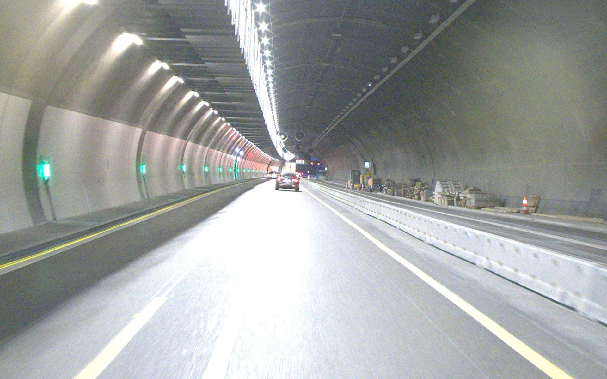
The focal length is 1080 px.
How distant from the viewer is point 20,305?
1203 cm

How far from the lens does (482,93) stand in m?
51.0

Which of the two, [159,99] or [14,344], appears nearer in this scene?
[14,344]

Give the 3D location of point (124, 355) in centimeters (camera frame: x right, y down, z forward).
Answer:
(-144, 137, 880)

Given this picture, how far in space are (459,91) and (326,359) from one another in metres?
48.0

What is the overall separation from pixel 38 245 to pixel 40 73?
5.96m

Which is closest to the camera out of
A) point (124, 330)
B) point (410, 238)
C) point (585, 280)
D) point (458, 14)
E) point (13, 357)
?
point (13, 357)

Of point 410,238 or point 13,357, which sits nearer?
point 13,357

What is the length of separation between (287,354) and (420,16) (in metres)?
35.5

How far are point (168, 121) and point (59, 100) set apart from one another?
22404 millimetres

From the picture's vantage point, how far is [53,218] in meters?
27.0

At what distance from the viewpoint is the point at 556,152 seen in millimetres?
43642

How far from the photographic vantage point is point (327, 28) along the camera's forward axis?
167ft

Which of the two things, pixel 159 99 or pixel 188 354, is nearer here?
pixel 188 354

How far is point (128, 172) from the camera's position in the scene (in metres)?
41.0

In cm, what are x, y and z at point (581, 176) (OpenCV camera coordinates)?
(1033, -33, 3997)

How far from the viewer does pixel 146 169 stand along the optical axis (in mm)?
45851

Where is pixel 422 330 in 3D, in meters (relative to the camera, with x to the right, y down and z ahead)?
(1.13, 1.35, 10.15)

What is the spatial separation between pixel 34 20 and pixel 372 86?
5429cm

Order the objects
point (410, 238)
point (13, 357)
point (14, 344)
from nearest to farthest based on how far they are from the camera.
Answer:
point (13, 357) → point (14, 344) → point (410, 238)

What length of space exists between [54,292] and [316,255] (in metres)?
6.74

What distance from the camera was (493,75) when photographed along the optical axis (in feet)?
151

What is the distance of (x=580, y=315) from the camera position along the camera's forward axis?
11.3 meters
